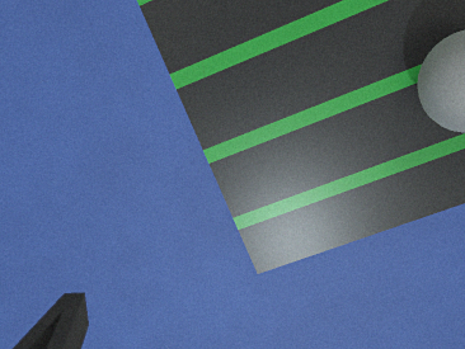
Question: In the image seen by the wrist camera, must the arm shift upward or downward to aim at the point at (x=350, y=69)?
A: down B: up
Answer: B

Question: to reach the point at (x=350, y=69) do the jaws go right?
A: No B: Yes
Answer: B

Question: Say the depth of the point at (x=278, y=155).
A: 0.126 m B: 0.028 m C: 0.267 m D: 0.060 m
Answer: C

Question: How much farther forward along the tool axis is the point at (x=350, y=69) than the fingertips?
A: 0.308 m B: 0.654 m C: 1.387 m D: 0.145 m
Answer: D

